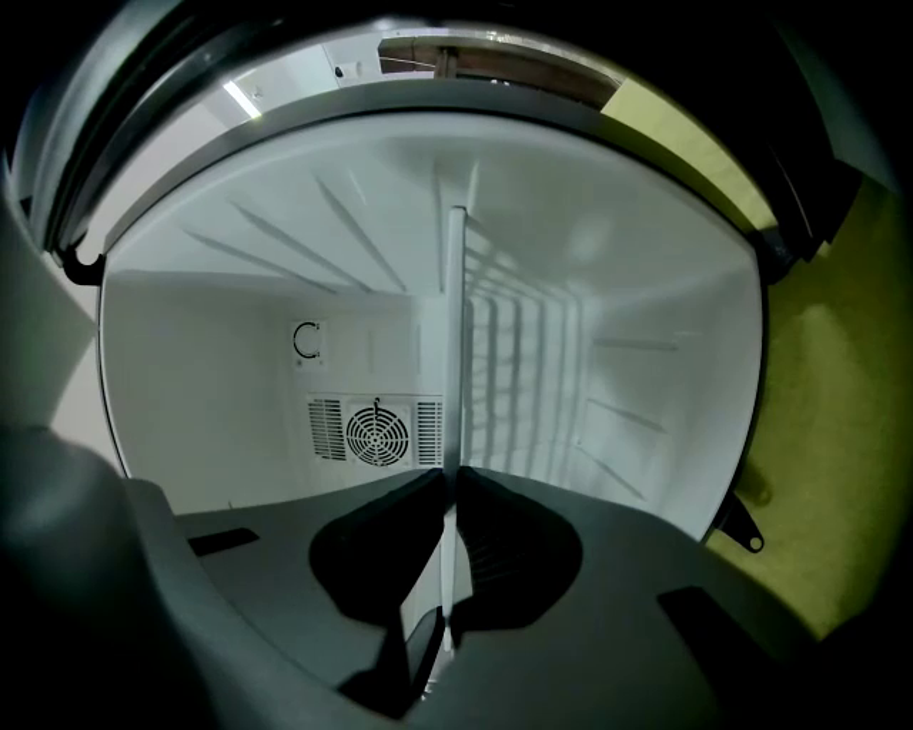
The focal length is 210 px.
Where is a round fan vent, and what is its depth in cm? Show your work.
Pixel: (375, 429)
Edges: (355, 414), (399, 458)
Size in the image = sqrt((399 - 355)^2 + (458 - 414)^2) = 62 px
Physical size: about 7.9 cm
Distance from the camera = focal length * physical size / size in the image = 210 * 7.9 / 62 = 26.8 cm
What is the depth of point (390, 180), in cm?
6.1
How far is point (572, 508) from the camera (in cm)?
5.9
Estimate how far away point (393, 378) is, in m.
0.252
